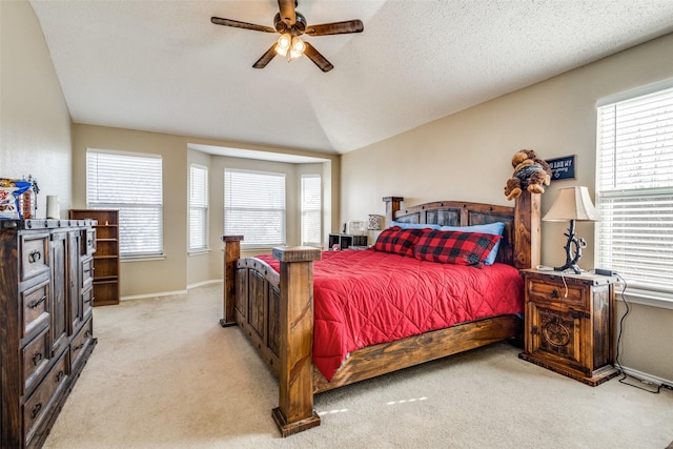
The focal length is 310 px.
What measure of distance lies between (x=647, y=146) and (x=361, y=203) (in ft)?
12.3

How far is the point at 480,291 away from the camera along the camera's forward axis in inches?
99.0

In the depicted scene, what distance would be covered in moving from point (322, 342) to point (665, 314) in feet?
8.22

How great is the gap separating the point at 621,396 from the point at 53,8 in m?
5.37

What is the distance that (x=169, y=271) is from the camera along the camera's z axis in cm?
484

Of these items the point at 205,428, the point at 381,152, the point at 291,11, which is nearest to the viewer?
the point at 205,428

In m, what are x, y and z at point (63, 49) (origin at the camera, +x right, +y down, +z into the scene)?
(-2.79, -1.78, 3.15)

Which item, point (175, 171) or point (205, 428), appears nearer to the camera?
point (205, 428)

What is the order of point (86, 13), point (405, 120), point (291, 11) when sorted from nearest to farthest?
point (291, 11), point (86, 13), point (405, 120)

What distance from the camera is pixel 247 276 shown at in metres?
2.92

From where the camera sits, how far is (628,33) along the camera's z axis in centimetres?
226

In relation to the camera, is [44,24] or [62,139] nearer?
[44,24]

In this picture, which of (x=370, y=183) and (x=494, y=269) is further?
(x=370, y=183)

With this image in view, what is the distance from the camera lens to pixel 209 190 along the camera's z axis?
567cm

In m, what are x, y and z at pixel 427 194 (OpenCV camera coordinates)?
(1.23, -0.41, 4.18)

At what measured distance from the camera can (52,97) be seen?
10.5ft

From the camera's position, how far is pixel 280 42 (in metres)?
2.41

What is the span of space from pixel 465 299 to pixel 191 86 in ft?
12.8

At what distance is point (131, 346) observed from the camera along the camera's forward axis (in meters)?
2.88

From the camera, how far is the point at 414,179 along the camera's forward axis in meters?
4.39

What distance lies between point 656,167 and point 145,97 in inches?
205

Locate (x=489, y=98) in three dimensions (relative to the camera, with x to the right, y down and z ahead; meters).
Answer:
(1.68, -1.39, 3.39)

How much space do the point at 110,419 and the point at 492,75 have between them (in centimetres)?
406
